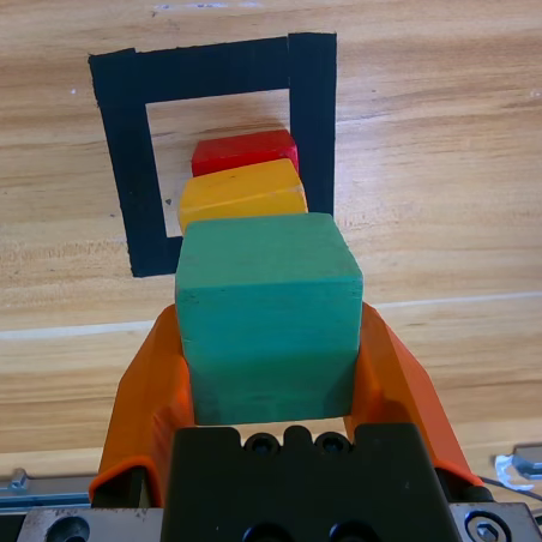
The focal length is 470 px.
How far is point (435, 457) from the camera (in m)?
0.084
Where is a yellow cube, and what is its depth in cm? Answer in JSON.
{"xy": [265, 188], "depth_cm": 14.7}
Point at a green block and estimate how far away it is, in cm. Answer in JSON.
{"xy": [268, 287], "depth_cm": 9.8}
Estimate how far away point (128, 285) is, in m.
0.247
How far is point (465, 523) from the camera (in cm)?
7.3
